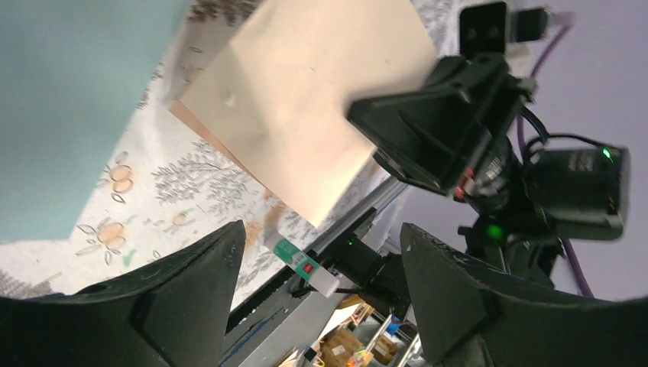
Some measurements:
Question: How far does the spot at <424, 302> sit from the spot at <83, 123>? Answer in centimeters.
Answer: 15 centimeters

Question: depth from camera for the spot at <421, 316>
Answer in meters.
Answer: 0.12 meters

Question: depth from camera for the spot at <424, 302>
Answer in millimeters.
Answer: 113 millimeters

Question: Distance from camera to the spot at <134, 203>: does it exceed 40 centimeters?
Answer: nope

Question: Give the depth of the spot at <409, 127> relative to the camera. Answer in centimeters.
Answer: 20 centimeters

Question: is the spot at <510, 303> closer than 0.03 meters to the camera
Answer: nope

